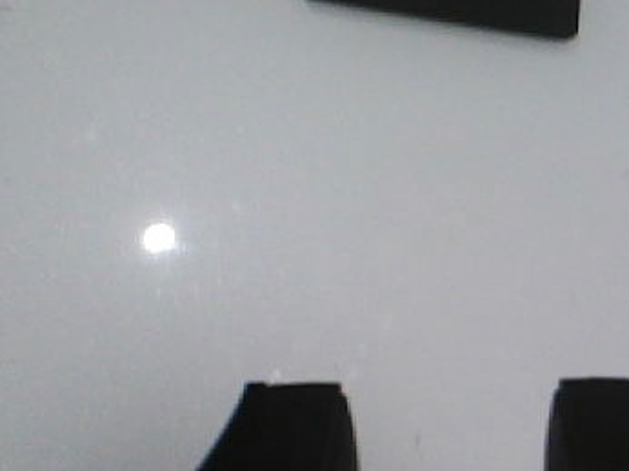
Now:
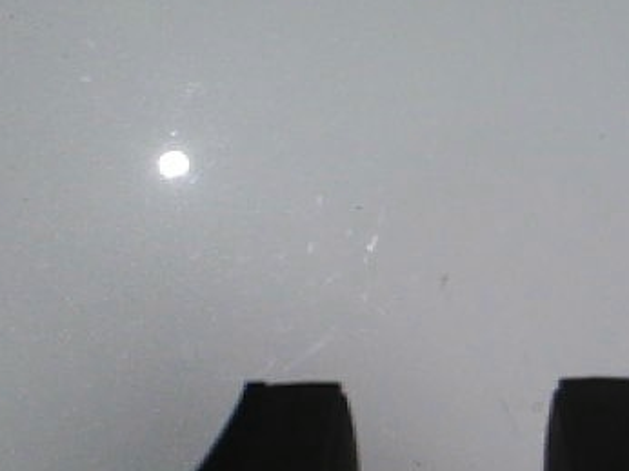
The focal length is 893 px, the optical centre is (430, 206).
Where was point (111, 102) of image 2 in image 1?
[103, 269]
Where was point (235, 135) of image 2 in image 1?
[221, 301]
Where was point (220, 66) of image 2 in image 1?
[209, 230]
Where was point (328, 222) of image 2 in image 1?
hidden
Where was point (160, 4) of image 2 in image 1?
[154, 168]
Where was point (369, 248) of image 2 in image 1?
hidden
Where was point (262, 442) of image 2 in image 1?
on the gripper
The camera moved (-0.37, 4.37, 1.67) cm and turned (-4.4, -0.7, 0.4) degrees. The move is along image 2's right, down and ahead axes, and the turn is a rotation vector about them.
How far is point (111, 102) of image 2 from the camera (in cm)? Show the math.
Same point in image 1: (103, 269)
Lens distortion: small
With the camera's turn undone = (103, 269) rotated by (4.4, 0.7, -0.4) degrees = (116, 202)
Shift in y = 202 - 102 = 100 px
Pixels from centre = 202 - 206 = -4 px
Depth = (focal length · move down - pixels from centre · move ahead) / shift = (893 · 4.37 - (-4) · 1.67) / 100 = (3902.41 - (-6.68)) / 100 = 3909.09 / 100 = 39.1 cm
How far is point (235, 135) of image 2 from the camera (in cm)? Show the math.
Same point in image 1: (221, 301)
Lens distortion: small
With the camera's turn undone = (221, 301) rotated by (4.4, 0.7, -0.4) degrees = (234, 233)
Shift in y = 233 - 135 = 98 px
Pixels from centre = 233 - 206 = 27 px
Depth = (focal length · move down - pixels from centre · move ahead) / shift = (893 · 4.37 - 27 · 1.67) / 98 = (3902.41 - 45.09) / 98 = 3857.32 / 98 = 39.4 cm
